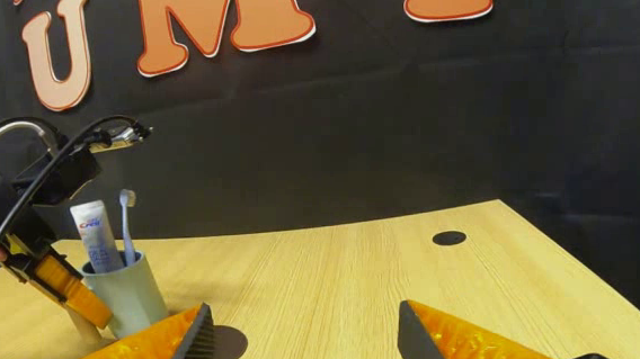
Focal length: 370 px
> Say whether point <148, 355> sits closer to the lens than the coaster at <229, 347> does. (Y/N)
Y
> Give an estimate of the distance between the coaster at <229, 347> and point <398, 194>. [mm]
419 mm
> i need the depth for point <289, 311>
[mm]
430 mm
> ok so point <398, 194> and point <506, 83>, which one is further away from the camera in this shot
point <398, 194>
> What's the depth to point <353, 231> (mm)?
655 mm
